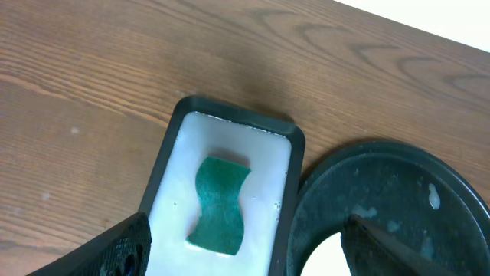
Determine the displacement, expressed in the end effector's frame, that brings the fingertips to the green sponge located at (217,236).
3.6 cm left, 17.1 cm down, 15.0 cm forward
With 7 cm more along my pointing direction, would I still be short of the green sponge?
yes
